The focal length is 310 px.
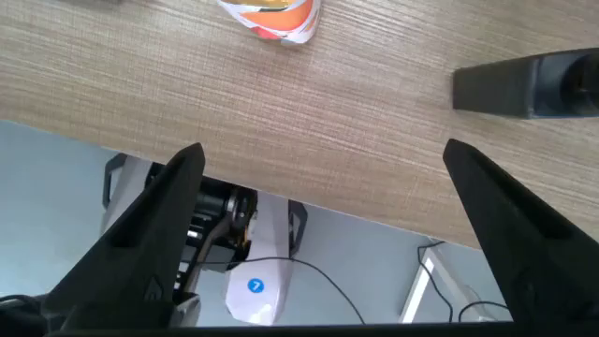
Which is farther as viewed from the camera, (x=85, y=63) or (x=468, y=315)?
(x=468, y=315)

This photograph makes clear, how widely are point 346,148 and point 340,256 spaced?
0.93m

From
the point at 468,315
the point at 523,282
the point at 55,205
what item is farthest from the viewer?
the point at 55,205

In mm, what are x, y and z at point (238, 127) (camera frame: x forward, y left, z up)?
(274, 56, 35)

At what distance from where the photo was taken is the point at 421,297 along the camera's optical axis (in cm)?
113.9

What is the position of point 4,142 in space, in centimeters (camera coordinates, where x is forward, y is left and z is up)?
(108.5, 106.4, 8.6)

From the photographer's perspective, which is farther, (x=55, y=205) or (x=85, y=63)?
(x=55, y=205)

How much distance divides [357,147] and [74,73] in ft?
0.87

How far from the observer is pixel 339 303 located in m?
1.18

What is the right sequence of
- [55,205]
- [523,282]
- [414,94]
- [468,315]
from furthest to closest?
[55,205]
[468,315]
[414,94]
[523,282]

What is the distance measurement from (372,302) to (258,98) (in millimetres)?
1116

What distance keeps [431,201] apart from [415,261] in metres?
0.95

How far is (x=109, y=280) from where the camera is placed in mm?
65

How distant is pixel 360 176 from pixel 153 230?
0.712 ft

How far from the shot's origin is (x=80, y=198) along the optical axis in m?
1.12

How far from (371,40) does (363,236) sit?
3.107 ft

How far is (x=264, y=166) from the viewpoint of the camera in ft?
0.92

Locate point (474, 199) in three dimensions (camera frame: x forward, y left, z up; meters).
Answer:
(0.102, -0.058, -0.011)

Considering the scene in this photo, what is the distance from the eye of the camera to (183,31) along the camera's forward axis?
0.26 m

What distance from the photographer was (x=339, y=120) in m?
0.27

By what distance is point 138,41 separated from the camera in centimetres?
26.5

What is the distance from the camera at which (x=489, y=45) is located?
24.6cm
